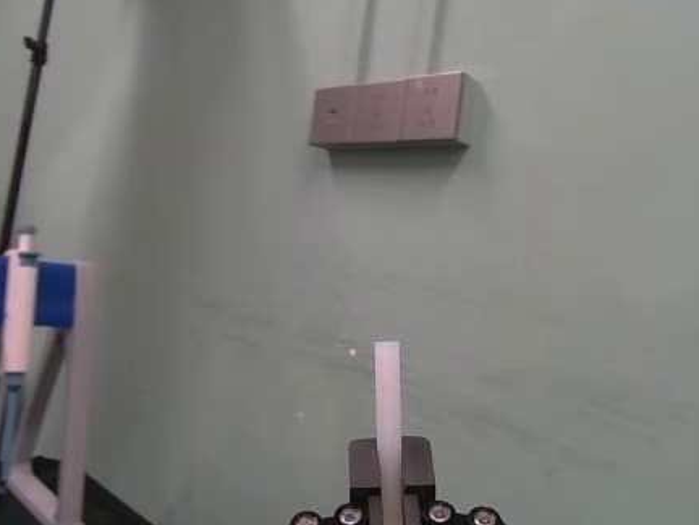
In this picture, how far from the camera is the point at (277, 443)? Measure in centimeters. 100.8cm
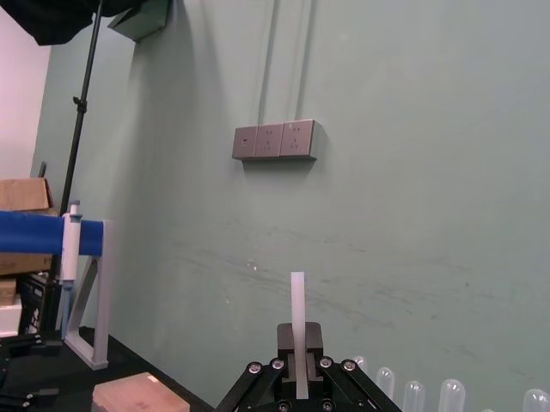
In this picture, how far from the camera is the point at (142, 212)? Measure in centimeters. 131.5cm
